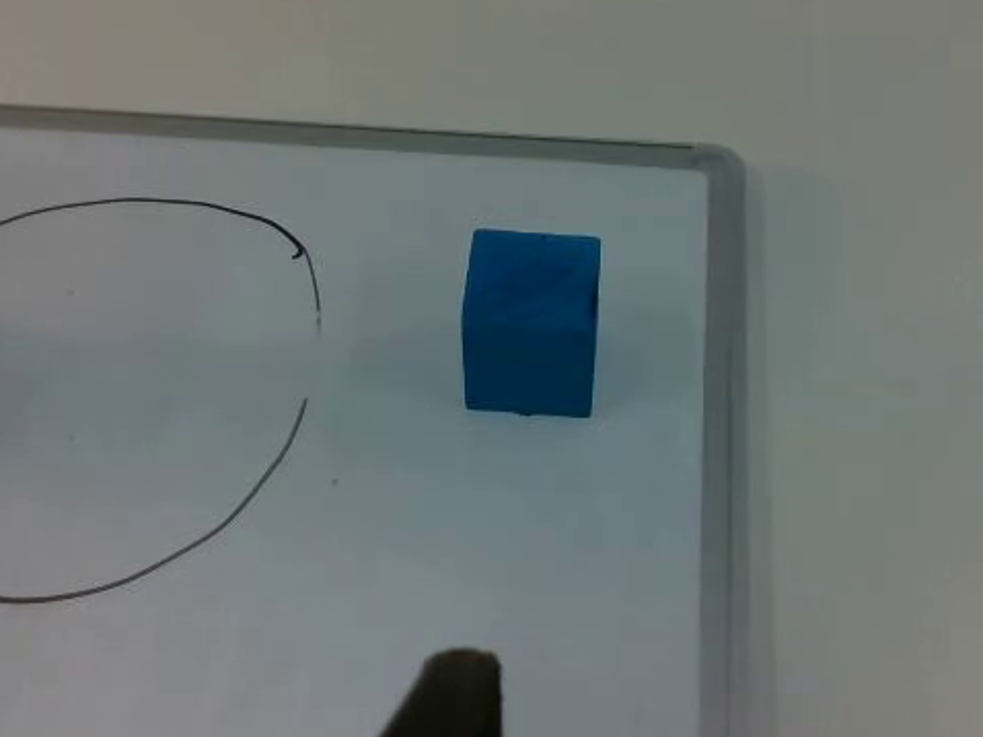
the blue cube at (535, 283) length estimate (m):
0.068
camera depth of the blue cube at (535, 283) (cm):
45.5
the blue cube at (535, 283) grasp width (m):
0.047
